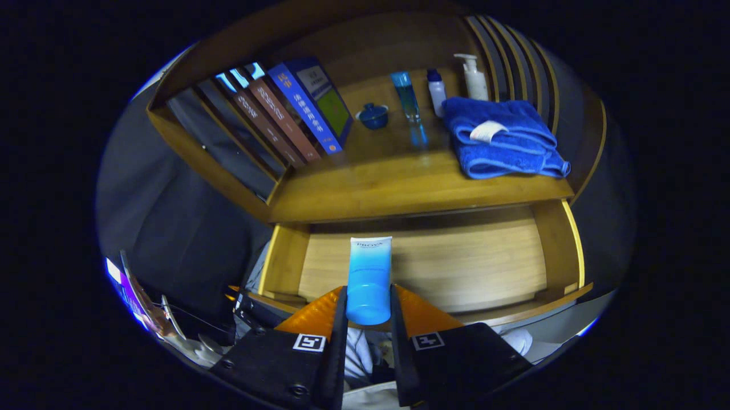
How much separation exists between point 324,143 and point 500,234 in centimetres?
40.3

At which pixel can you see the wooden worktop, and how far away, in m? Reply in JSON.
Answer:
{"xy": [393, 183], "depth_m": 0.277}

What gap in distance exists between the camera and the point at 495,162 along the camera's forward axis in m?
0.193

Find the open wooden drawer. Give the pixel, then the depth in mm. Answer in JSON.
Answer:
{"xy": [433, 267], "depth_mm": 298}

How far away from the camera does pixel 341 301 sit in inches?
4.50

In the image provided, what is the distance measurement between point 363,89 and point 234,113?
0.304 metres

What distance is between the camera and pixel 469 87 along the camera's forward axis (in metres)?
0.250

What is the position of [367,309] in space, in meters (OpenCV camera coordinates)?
(-0.002, 0.071, 0.105)

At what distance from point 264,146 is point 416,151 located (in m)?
0.306

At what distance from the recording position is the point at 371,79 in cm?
33.6

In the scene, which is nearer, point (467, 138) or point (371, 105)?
point (467, 138)

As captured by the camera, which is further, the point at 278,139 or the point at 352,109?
the point at 352,109

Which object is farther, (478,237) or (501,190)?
(478,237)

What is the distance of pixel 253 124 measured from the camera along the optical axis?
0.931ft

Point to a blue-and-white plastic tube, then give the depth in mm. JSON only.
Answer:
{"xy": [369, 279], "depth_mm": 128}

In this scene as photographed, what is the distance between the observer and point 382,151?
333 mm

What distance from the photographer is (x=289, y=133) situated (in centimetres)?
33.0

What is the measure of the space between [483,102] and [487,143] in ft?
0.381

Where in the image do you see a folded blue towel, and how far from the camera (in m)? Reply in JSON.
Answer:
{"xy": [502, 140], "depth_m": 0.180}

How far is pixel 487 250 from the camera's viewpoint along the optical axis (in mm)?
271

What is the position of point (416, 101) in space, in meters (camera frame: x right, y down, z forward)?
(0.094, -0.262, 0.312)
